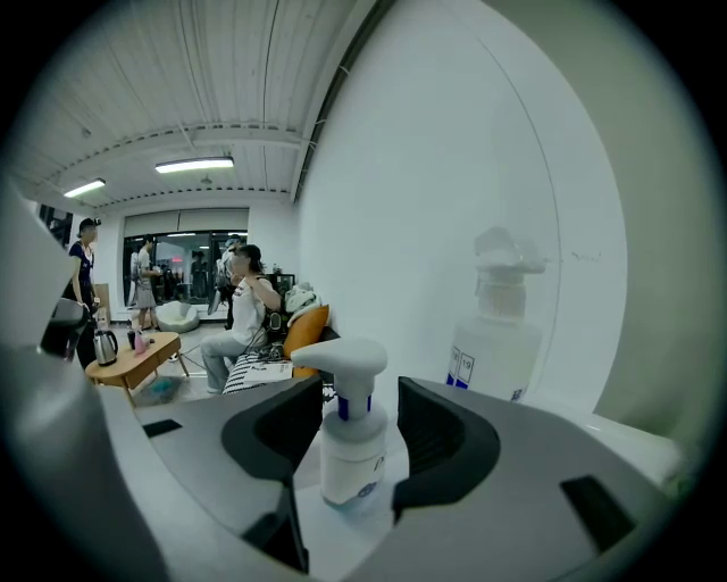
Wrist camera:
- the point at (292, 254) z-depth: 145 inches.
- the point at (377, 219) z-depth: 22 inches.
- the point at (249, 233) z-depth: 132 inches.
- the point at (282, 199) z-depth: 139 inches.
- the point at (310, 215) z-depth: 77 inches.
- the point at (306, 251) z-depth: 87 inches.
